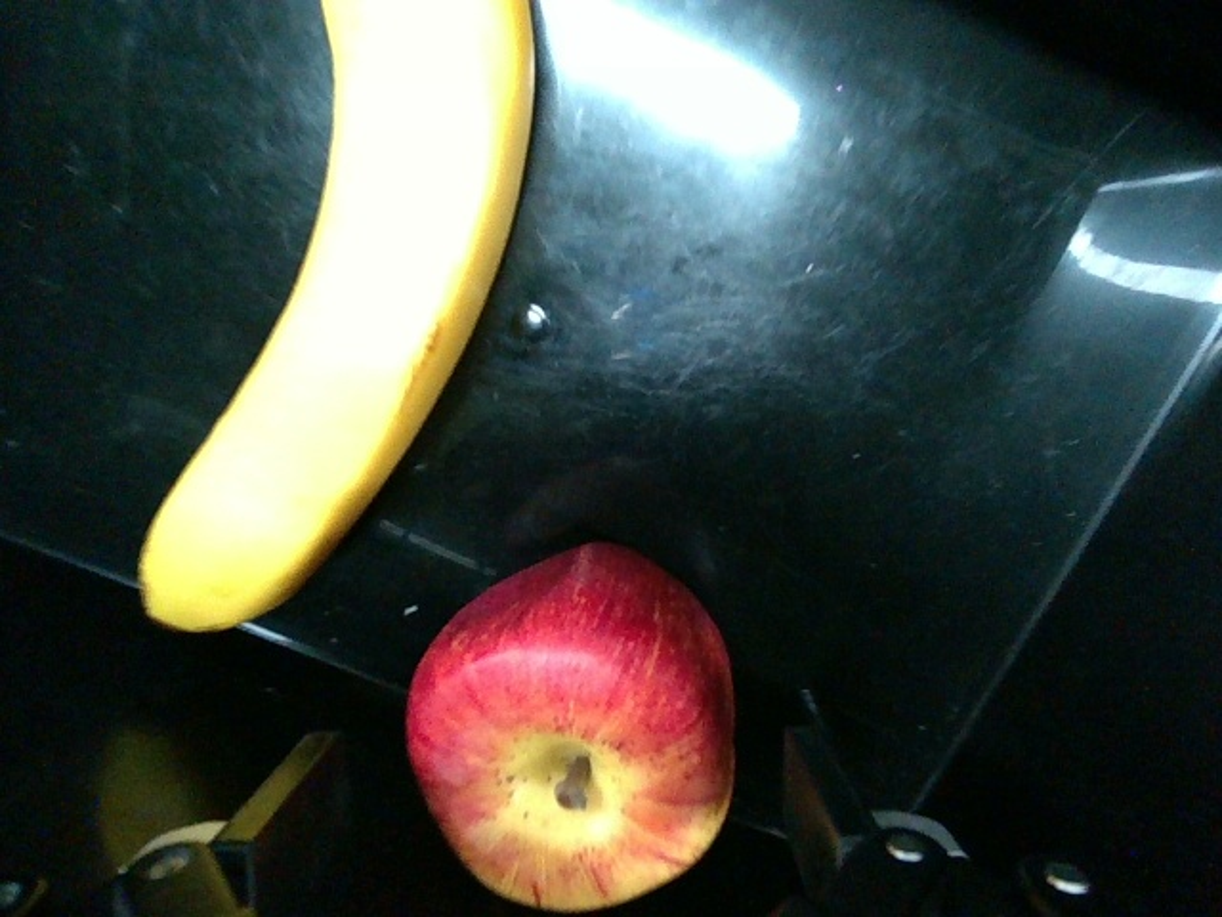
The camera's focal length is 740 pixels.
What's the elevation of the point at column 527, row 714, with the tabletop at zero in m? 0.063
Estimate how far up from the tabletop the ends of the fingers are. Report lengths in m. 0.040
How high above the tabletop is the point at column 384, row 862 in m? 0.049
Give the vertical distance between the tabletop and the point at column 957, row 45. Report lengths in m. 0.000
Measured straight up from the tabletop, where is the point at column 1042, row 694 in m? 0.015
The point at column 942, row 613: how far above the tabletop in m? 0.000
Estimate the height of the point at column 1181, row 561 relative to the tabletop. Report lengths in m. 0.028
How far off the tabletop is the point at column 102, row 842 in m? 0.064
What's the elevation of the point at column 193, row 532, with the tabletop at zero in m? 0.035
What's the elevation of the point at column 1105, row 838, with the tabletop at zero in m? 0.047
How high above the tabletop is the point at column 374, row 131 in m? 0.034
